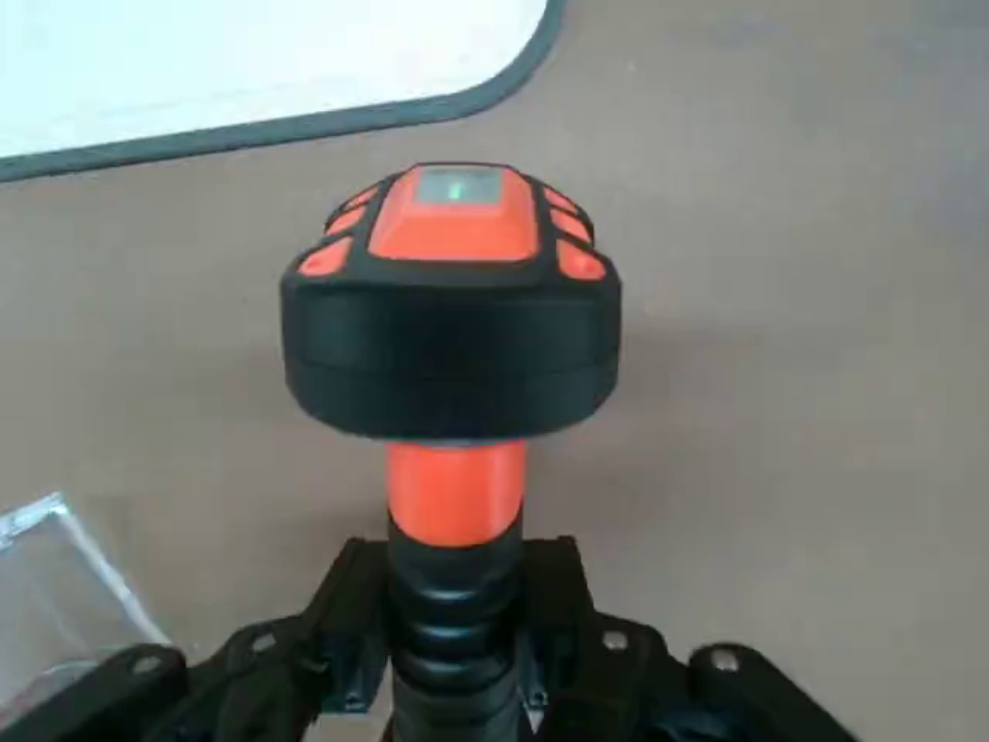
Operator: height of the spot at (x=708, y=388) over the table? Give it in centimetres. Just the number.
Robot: 0.0
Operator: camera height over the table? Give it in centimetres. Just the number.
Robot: 21.7
